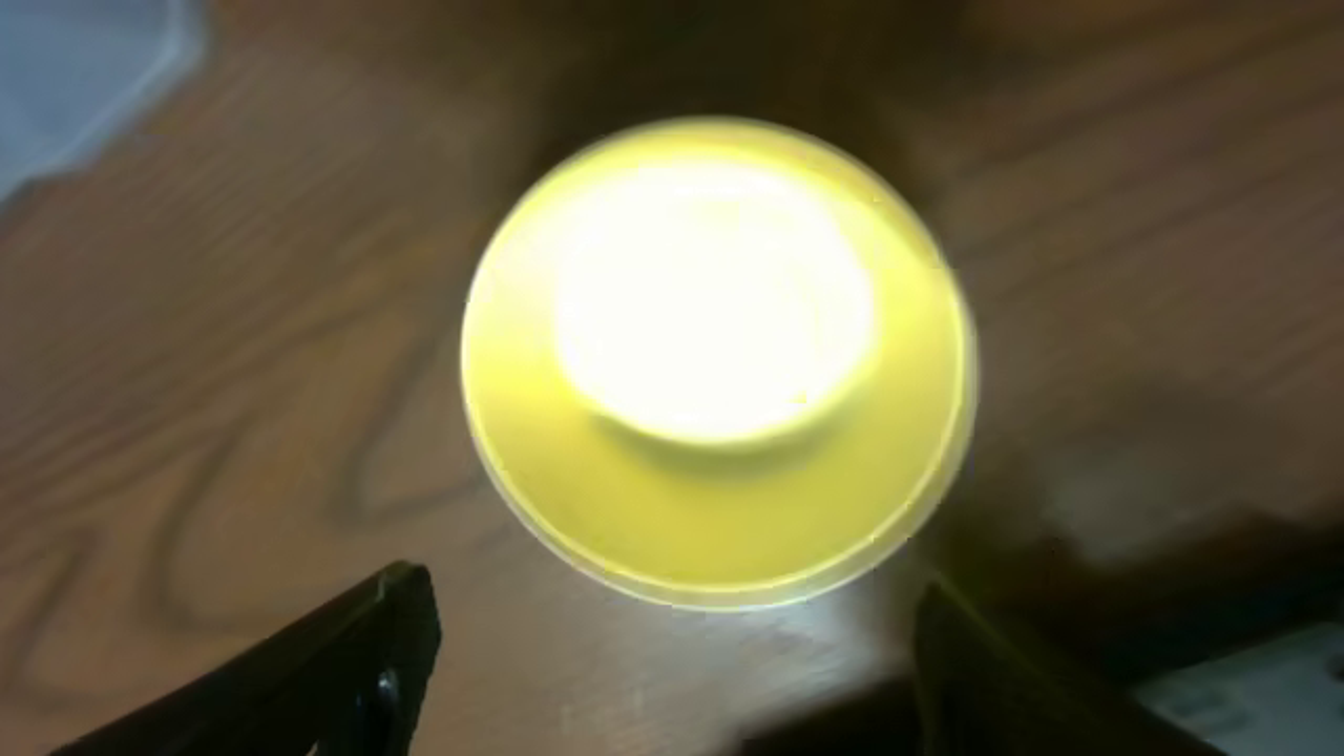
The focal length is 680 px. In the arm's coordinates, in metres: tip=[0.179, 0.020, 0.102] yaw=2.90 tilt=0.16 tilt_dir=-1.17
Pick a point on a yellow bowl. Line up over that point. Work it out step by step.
Yellow bowl: at (729, 505)
Where the gripper would land: (706, 378)
Offset right in the image ≈ 0.008 m
Offset up in the image ≈ -0.032 m
Image right, in the arm's axes = (cos(yaw), sin(yaw)) = (cos(2.90), sin(2.90)) = (-0.971, 0.239)
Image up, in the arm's axes = (-sin(yaw), cos(yaw)) = (-0.239, -0.971)
Move = offset right × image right + offset up × image up = 0.008 × (-0.971, 0.239) + (-0.032) × (-0.239, -0.971) = (0.000, 0.033) m
Goal = tip + move = (0.179, 0.020) + (0.000, 0.033) = (0.179, 0.053) m
Length of the move = √(0.000² + 0.033²) = 0.033 m
Already lined up (within 0.02 m)? 0.033 ≥ 0.02, so no
